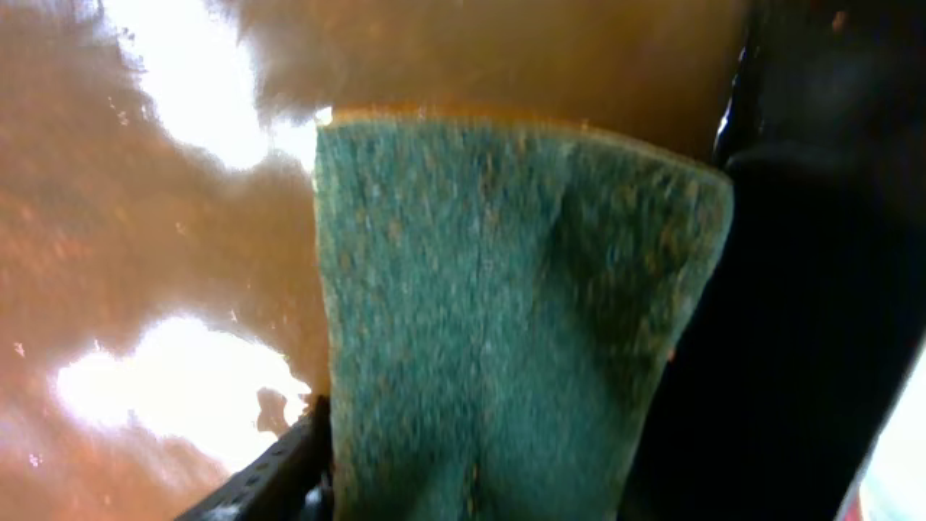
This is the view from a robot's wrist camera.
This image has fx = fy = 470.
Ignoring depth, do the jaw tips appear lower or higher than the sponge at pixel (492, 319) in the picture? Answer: lower
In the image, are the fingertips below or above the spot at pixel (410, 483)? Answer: above
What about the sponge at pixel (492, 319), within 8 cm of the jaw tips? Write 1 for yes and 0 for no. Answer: 1
